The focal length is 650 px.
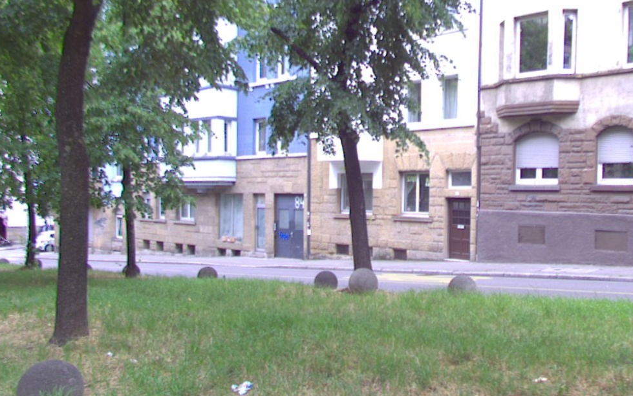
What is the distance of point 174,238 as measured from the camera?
35.6 metres

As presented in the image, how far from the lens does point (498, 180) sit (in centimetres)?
2036

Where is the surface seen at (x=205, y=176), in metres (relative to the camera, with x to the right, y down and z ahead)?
(-5.12, -0.95, 31.50)

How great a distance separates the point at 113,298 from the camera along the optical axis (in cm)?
1067

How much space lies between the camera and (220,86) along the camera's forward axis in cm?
667

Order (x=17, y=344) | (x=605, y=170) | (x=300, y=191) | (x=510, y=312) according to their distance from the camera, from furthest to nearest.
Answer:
(x=300, y=191), (x=605, y=170), (x=17, y=344), (x=510, y=312)

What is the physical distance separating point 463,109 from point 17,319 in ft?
51.0

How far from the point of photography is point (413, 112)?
1090 cm

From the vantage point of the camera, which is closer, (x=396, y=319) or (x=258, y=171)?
(x=396, y=319)

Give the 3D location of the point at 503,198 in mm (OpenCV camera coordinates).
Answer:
(6023, -4, 20254)

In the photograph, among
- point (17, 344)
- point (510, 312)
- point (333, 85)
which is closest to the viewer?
point (510, 312)

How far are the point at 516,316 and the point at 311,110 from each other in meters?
6.71

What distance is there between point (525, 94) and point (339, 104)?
11089 millimetres

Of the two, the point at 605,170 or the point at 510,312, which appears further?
the point at 605,170

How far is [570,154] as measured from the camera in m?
18.5

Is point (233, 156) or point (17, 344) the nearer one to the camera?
point (17, 344)

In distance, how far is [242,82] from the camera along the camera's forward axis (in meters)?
6.94

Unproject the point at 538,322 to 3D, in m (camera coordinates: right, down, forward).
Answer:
(2.31, 1.25, 6.43)

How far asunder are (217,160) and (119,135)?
16.0 meters

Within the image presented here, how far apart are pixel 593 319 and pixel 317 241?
825 inches

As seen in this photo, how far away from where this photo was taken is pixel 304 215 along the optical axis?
27.5 metres

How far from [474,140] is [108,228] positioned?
89.1 ft

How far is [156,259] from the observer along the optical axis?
3511 centimetres
